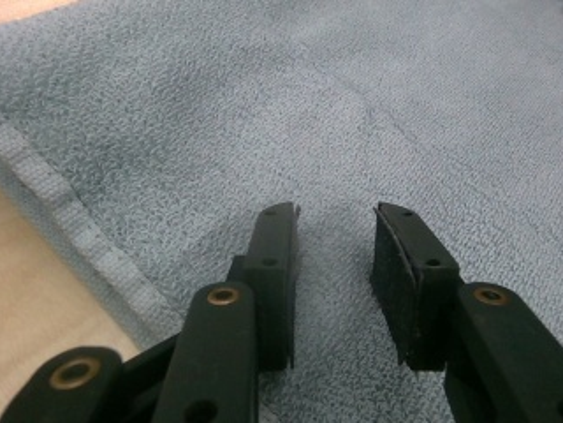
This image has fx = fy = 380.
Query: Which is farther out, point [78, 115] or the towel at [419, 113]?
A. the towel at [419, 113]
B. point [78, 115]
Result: A
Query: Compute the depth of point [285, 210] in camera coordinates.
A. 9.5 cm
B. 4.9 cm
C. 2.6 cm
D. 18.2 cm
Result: A
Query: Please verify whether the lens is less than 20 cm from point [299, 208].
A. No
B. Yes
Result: B
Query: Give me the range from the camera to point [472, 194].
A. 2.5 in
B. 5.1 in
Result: B
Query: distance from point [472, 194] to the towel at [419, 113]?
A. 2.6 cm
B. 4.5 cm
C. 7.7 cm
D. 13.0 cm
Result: B
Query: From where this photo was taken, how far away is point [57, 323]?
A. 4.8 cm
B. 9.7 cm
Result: B
